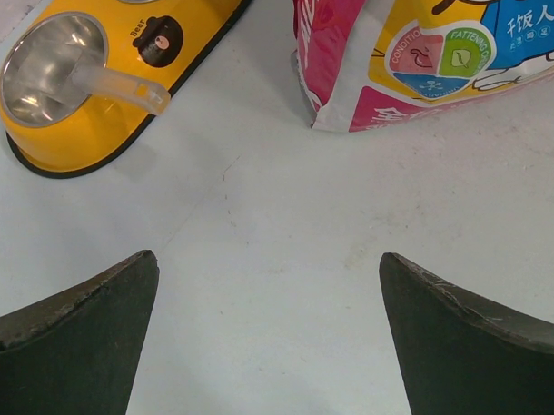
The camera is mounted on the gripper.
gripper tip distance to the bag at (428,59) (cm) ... 14.9
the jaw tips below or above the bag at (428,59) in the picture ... below
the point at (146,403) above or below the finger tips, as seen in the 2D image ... below
